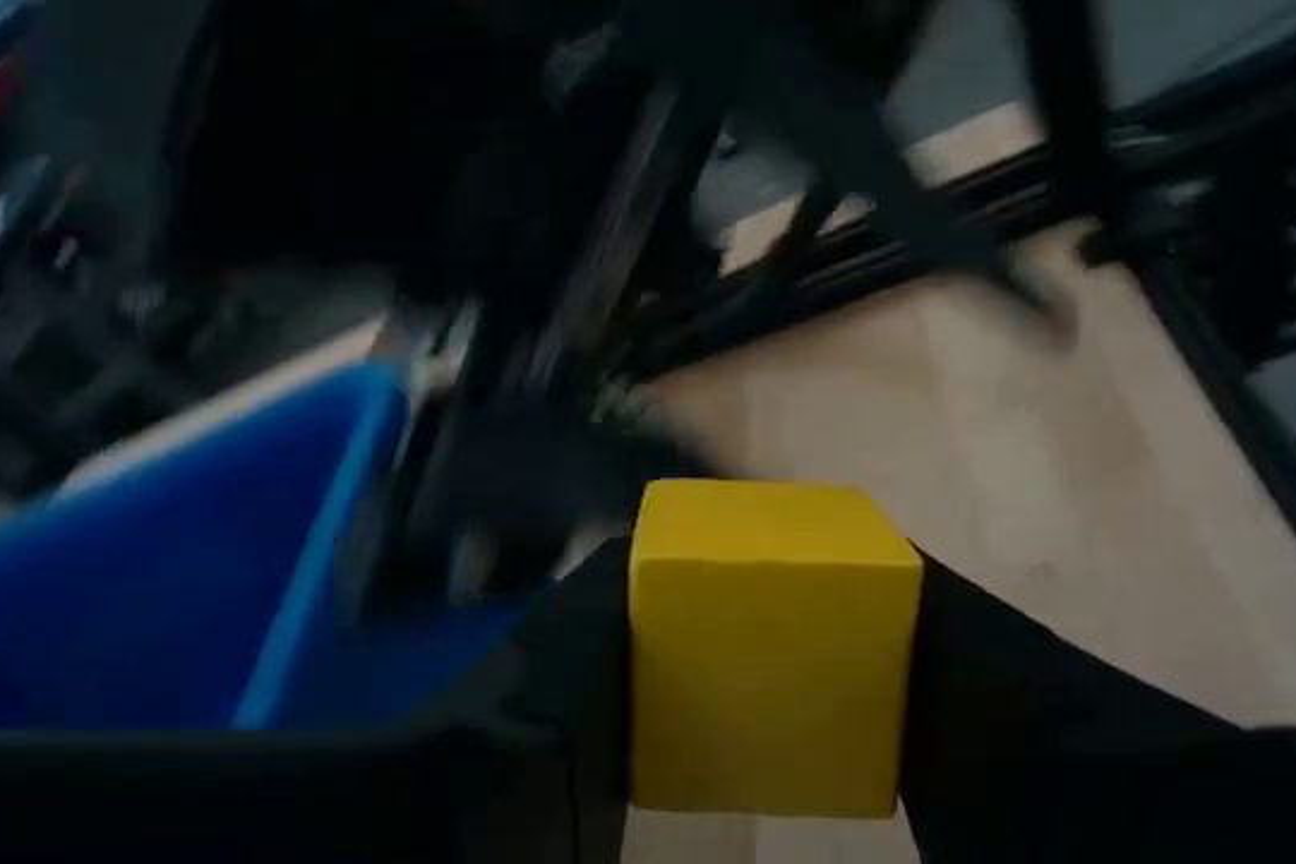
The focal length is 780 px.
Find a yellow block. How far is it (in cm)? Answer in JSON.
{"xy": [778, 572], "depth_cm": 8.0}
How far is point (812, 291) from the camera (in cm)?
56.7
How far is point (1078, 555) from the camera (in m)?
0.361
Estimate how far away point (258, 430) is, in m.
0.405
